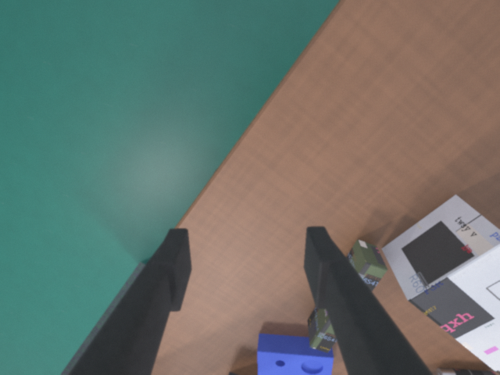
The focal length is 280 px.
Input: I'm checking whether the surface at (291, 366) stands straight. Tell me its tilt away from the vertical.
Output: Approximately 90°
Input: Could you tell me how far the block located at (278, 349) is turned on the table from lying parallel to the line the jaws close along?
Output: Approximately 1°
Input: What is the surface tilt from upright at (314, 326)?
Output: Approximately 0°
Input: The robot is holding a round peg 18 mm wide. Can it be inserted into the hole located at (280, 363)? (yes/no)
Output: No
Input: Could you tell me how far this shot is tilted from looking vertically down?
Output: Approximately 25°
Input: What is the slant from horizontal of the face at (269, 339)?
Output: Approximately 90°
